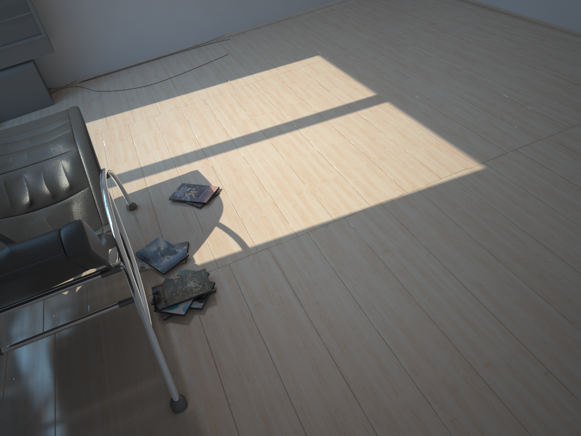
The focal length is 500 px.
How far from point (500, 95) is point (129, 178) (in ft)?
9.62

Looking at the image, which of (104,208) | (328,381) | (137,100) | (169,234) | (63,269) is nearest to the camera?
(63,269)

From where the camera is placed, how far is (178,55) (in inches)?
235

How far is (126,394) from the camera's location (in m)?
2.32

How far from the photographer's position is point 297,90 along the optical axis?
15.1 feet

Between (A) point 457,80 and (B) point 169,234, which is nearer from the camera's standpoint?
(B) point 169,234

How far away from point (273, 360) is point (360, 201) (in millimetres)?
1237

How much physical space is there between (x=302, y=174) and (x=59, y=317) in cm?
176

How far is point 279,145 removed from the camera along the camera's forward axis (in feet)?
12.7

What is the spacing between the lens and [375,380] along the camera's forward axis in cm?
215

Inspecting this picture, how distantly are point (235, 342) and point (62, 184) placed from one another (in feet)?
4.41

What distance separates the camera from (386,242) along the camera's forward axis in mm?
2817

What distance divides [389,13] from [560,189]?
3.67m

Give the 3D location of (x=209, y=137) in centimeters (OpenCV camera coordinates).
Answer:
(-67, -67, 419)

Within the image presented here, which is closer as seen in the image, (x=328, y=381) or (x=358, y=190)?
(x=328, y=381)

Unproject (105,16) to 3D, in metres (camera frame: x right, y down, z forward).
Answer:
(-2.05, -2.24, 5.58)

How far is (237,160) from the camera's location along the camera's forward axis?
3813 millimetres

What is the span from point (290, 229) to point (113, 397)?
133 centimetres

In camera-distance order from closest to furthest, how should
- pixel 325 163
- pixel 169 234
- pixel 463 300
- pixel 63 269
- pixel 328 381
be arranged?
pixel 63 269
pixel 328 381
pixel 463 300
pixel 169 234
pixel 325 163

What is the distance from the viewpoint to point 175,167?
3.90m

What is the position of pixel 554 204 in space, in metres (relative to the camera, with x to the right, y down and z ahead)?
(1.48, -0.08, 2.82)

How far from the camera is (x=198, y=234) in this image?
318 centimetres

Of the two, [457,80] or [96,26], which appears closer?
[457,80]
